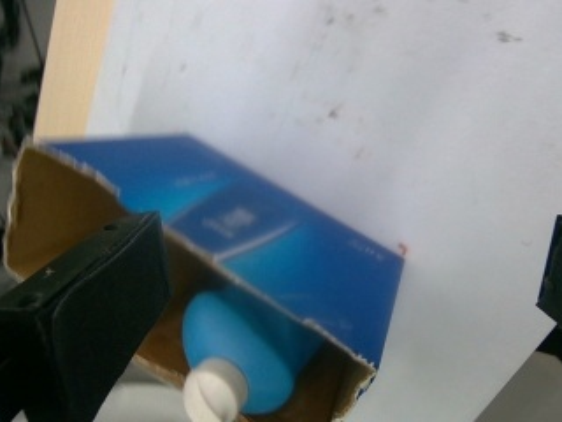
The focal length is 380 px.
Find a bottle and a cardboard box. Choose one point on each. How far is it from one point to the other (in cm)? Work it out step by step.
Bottle: pixel (250, 349), depth ≈ 21.7 cm
Cardboard box: pixel (250, 238), depth ≈ 25.0 cm
Difference across the image ≈ 6.1 cm
Depth difference = 25.0 - 21.7 = 3.3 cm
Straight-line distance = √(difference across the image² + depth difference²) = √(6.1² + 3.3²) = 6.9 cm
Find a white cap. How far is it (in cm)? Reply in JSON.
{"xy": [216, 389], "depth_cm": 19.8}
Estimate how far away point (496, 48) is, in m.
0.29
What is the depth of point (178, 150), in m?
0.32
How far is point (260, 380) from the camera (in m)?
0.21
